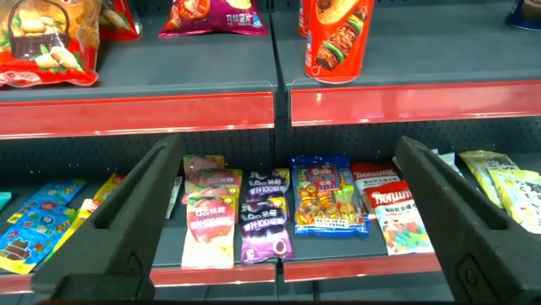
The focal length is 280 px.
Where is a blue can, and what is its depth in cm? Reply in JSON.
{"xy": [525, 15], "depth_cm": 42.4}
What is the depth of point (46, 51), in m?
0.307
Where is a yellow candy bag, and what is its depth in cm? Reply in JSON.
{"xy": [483, 161], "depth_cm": 76.7}
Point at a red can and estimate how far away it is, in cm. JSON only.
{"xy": [339, 19], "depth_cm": 26.0}
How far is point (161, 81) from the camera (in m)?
0.308
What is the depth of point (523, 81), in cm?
29.6
